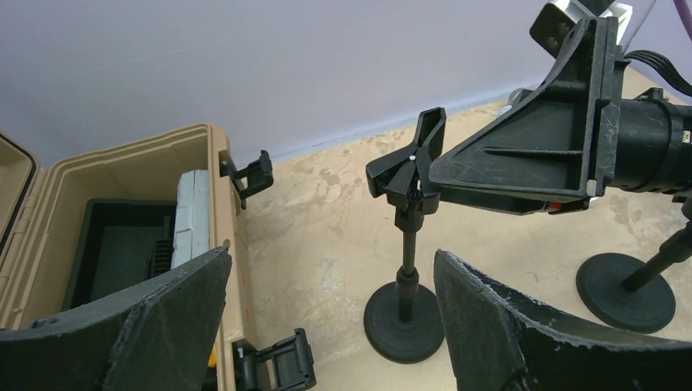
- Checking: how far is the spot at <114, 32> from my camera right now (mm)? Tell me briefly.
- Depth: 474 mm.
- How far off is the spot at <330, 61> from whoever took this picture (mm)? Answer in a sentence.
- It's roughly 596 mm from the lens.
- The spot at <24, 245> to the spot at <46, 331>, how far (mm)? Answer in a sentence.
- They're about 457 mm apart.
- Is the spot at <398, 319> or is the spot at <46, 331> the farther one from the camera? Answer in a sentence.
- The spot at <398, 319> is deeper.
- How far from the spot at <398, 319> is the spot at <114, 32> (mm)? Tell me briefly.
- About 547 mm apart.
- Guess how far the spot at <339, 170> is from the lens. Measure in mm. Answer in a sentence.
- The depth is 658 mm.
